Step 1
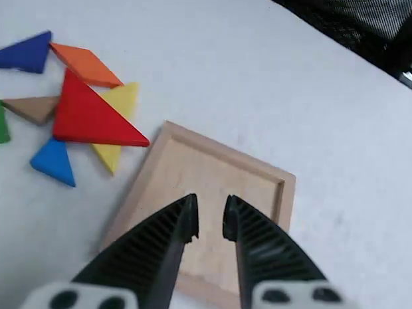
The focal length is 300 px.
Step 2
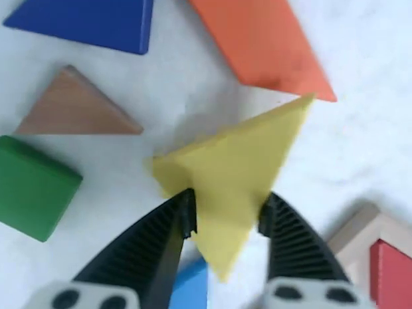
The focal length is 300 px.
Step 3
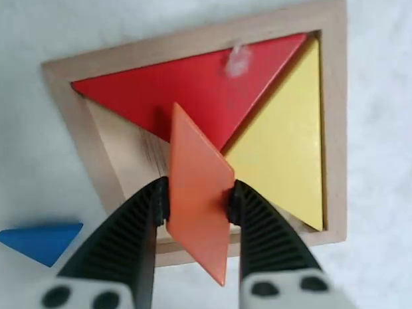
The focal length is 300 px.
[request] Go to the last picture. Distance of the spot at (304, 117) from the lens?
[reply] 126 mm
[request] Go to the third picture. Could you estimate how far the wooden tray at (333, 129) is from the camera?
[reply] 128 mm
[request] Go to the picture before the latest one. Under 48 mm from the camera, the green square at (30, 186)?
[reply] no
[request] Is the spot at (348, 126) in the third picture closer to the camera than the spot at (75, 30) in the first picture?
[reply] yes
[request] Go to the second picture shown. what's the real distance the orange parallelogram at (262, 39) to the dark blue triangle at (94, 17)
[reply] 44 mm
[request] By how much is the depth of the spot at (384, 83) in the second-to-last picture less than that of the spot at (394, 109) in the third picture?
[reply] 44 mm
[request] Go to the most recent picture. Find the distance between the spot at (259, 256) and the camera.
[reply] 87 mm
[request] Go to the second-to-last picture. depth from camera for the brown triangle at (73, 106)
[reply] 95 mm
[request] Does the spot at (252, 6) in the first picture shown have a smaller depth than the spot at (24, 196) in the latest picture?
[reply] no
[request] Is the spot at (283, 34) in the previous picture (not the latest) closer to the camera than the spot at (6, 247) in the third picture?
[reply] yes
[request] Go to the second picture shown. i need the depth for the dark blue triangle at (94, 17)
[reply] 77 mm
